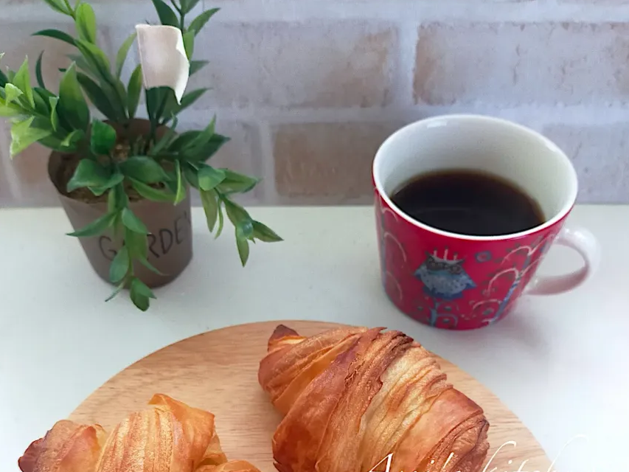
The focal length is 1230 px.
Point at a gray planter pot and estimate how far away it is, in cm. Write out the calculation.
Location: (150, 212)
Endpoints: (48, 172), (189, 259)
Size in pixels = sqrt((189 - 48)^2 + (259 - 172)^2) = 166 px
True size ≈ 7.4 cm
Distance = focal length * true size / size in pixels = 1230 * 7.4 / 166 = 54.8 cm
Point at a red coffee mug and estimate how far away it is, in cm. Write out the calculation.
Location: (473, 260)
Endpoints: (446, 327), (499, 119)
Size in pixels = sqrt((499 - 446)^2 + (327 - 119)^2) = 215 px
True size ≈ 9.3 cm
Distance = focal length * true size / size in pixels = 1230 * 9.3 / 215 = 53.2 cm
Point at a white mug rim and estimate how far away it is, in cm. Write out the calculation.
Location: (486, 123)
Endpoints: (372, 161), (577, 182)
Size in pixels = sqrt((577 - 372)^2 + (182 - 161)^2) = 206 px
True size ≈ 8.8 cm
Distance = focal length * true size / size in pixels = 1230 * 8.8 / 206 = 52.5 cm
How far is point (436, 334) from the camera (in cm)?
56.0
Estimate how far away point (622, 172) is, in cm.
59.7
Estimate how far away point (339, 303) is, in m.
0.574
